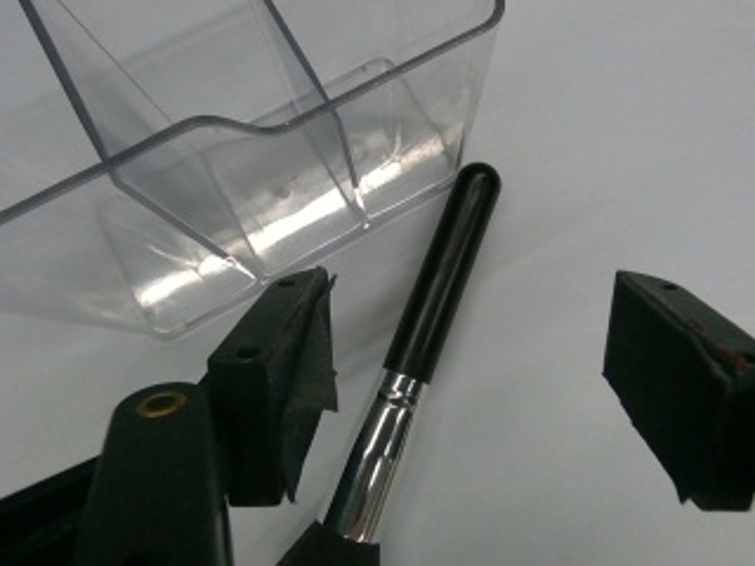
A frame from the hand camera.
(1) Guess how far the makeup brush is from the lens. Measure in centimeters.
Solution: 14.7
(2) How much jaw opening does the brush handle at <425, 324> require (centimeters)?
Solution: 1.5
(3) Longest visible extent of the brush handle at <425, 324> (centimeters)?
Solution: 7.6
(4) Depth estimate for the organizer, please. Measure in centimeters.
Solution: 12.0
